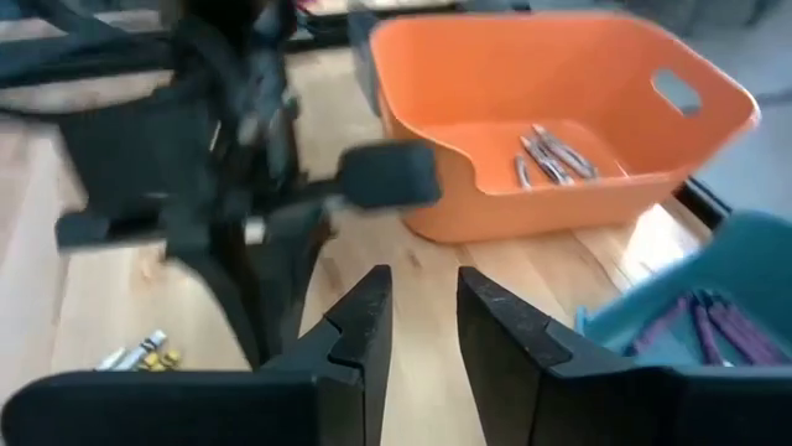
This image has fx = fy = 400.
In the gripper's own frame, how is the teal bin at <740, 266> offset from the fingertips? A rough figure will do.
You'd move 25 cm right, 8 cm down and 17 cm forward.
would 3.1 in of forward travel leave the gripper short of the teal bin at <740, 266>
yep
